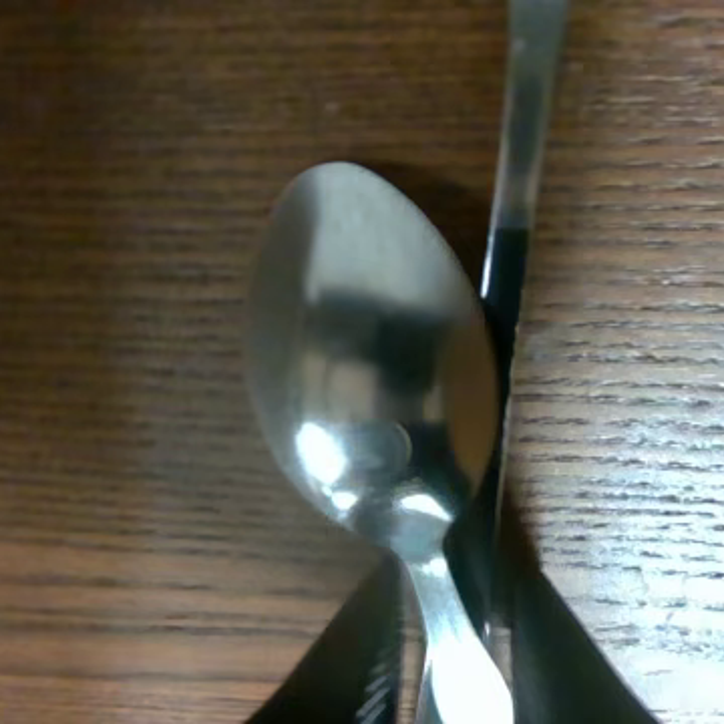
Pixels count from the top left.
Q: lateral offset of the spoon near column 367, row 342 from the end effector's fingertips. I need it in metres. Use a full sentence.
The off-center distance of the spoon near column 367, row 342 from the gripper centerline is 0.009 metres to the left.

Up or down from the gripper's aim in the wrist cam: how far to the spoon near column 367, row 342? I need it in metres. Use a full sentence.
In the end effector frame, the vertical misalignment between the approach axis and the spoon near column 367, row 342 is 0.042 metres up.

